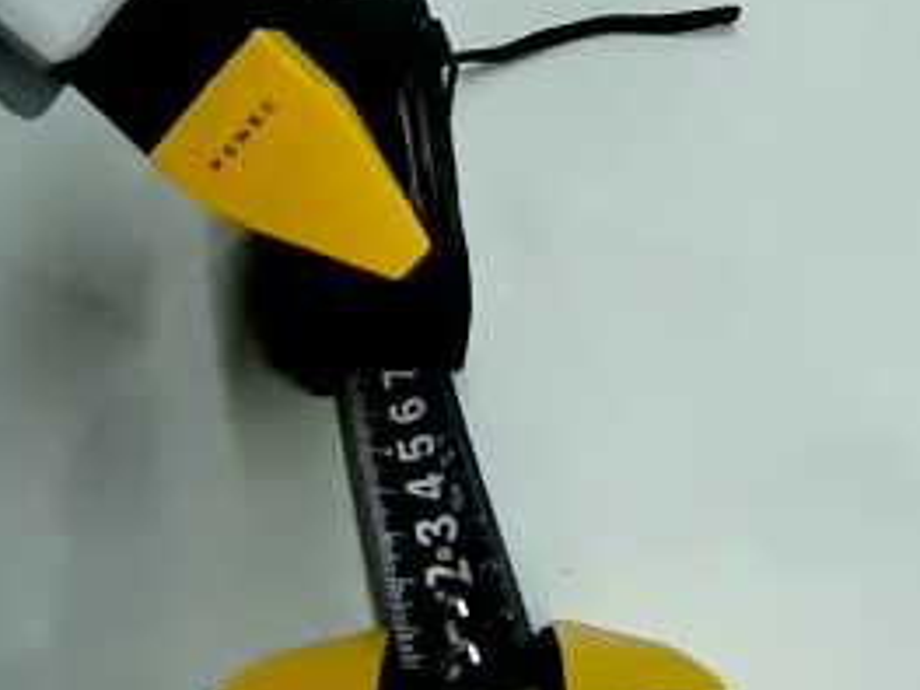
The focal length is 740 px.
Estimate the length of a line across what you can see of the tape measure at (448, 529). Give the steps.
True size ≈ 2.4 cm
Endpoints: (367, 552), (496, 517)
Size in the image = √((496 - 367)² + (552 - 517)²) = 134 px
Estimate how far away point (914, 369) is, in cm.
15.9
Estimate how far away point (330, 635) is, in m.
0.127
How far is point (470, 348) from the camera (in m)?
0.176
